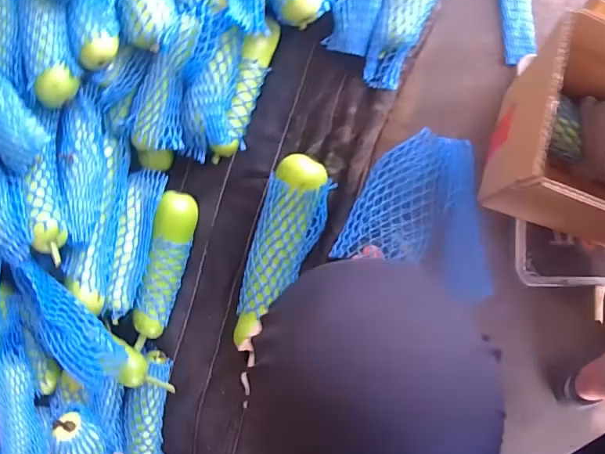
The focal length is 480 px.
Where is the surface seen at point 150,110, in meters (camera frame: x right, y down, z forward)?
(-0.224, -0.160, 0.653)

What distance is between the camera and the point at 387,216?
2.237 feet

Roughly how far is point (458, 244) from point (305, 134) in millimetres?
286

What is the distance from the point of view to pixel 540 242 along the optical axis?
60.7 centimetres

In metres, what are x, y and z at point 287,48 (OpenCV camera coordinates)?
(-0.034, -0.284, 0.740)

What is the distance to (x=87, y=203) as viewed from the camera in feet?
1.975

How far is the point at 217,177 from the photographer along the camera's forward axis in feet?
2.463

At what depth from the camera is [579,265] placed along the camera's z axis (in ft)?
1.945

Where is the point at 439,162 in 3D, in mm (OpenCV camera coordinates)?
(198, -96, 678)

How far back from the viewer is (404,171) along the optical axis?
2.246 feet

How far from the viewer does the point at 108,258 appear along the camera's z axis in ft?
2.208

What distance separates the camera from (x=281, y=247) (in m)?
0.667

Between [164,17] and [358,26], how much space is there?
28.5 centimetres

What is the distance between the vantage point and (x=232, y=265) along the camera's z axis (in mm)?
744
